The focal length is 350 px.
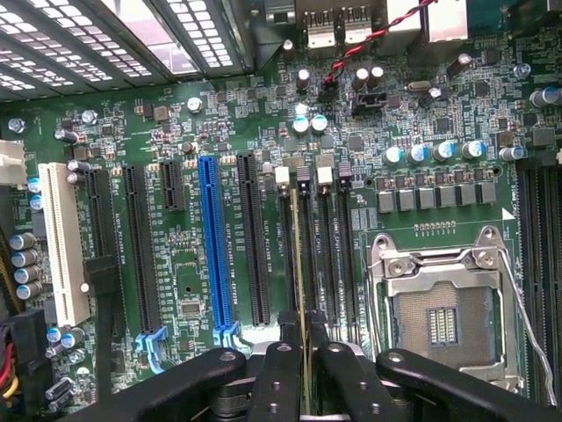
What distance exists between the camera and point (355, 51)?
0.148 metres

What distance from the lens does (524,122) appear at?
17.8 centimetres

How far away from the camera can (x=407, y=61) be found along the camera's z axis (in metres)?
0.180

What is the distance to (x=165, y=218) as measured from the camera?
7.46 inches

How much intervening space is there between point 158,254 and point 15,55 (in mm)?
109

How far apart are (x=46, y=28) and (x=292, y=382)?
0.143m

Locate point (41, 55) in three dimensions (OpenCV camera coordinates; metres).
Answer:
(-0.099, -0.066, 0.142)

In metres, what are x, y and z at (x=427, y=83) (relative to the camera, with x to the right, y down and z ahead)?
(0.076, -0.068, 0.178)

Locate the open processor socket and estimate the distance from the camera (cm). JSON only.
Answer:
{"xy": [438, 320], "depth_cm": 18.3}

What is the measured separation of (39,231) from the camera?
0.619ft

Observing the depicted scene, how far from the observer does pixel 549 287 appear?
0.588 feet

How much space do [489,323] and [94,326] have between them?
0.713ft

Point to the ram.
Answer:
(299, 264)

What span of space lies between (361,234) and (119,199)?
0.437 feet

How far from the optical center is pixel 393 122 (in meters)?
0.181

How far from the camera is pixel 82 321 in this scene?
18.6 centimetres

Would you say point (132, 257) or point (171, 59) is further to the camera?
point (132, 257)
